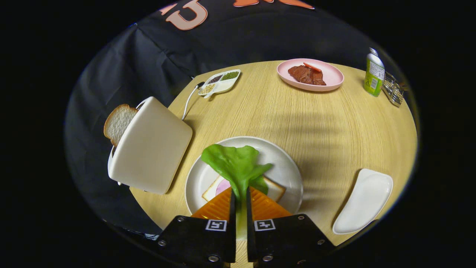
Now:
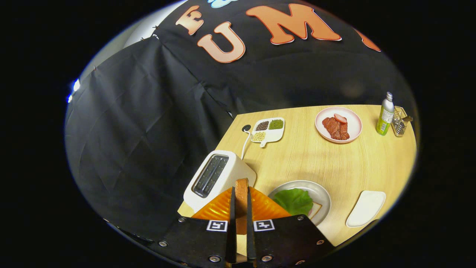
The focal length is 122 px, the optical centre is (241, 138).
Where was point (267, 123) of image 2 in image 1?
[221, 76]
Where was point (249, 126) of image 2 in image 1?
[203, 83]
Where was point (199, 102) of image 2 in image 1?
[160, 69]
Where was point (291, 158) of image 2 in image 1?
[240, 109]
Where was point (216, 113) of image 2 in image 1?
[178, 78]
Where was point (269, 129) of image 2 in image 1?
[220, 81]
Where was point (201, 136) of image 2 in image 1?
hidden
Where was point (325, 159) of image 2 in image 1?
[291, 108]
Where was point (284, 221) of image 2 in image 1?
on the gripper
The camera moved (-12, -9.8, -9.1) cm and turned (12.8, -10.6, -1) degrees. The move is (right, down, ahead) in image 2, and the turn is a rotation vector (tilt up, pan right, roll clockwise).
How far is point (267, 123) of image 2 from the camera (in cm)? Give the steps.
Same point in image 1: (221, 76)
Lens distortion: too large to triangulate
Depth ≈ 58.9 cm
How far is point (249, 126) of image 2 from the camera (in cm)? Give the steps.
Same point in image 1: (203, 83)
Lens distortion: too large to triangulate
Depth ≈ 66.1 cm
